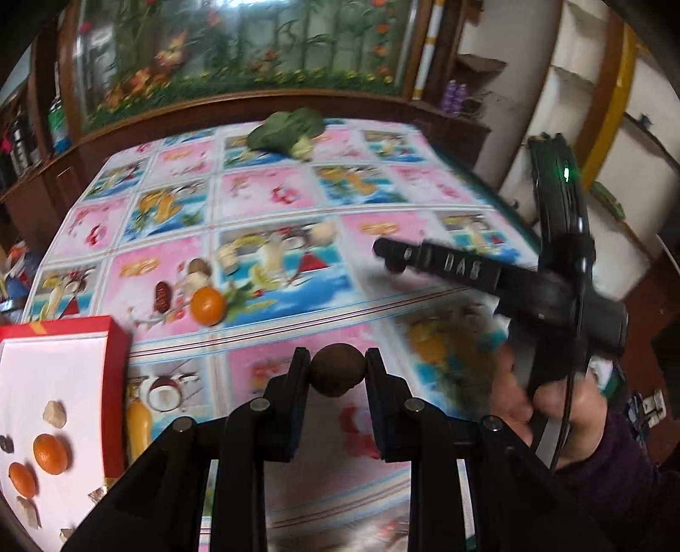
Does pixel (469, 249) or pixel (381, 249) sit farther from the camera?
pixel (469, 249)
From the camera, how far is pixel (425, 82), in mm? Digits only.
1186
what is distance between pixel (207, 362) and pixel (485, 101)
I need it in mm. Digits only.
1942
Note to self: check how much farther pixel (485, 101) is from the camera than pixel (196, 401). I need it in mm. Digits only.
1020
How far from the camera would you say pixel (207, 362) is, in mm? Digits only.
184
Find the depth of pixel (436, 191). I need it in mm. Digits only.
414
